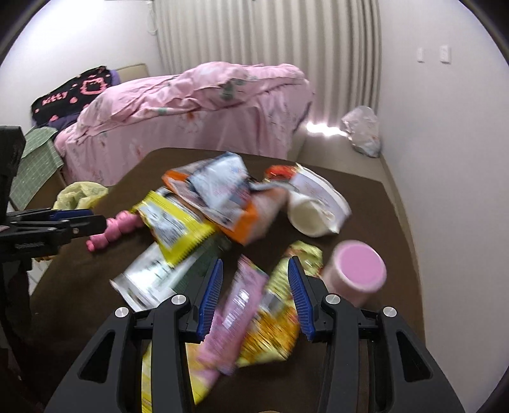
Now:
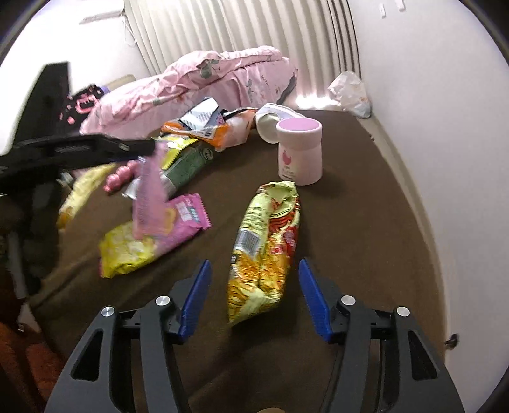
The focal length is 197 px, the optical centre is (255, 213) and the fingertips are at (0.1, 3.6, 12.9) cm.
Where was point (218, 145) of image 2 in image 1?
[240, 243]
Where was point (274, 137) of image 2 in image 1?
[311, 230]
